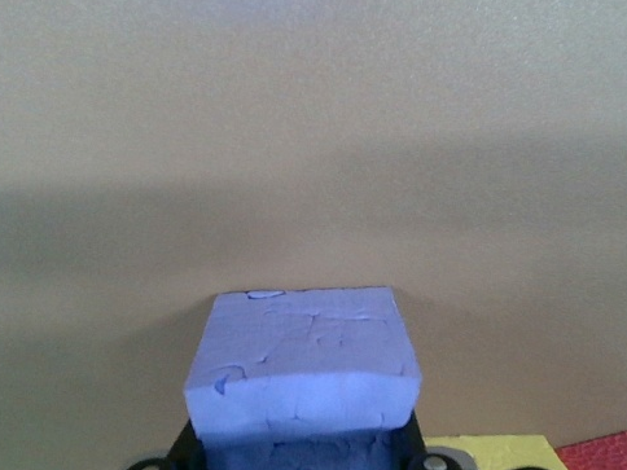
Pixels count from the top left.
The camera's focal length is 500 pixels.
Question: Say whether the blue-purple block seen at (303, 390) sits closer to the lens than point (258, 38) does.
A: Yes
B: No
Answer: A

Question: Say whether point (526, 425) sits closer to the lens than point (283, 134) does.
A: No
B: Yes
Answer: A

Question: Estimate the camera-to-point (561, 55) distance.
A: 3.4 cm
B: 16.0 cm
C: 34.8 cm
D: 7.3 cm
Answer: B

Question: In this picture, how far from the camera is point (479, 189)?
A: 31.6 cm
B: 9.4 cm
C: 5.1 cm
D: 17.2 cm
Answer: D

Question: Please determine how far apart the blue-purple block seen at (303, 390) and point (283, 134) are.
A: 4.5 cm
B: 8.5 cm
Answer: B

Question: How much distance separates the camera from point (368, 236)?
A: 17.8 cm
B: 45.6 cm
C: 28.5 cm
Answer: A

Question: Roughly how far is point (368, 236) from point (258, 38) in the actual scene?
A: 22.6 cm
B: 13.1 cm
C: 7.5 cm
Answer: C

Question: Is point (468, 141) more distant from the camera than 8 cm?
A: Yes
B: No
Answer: A

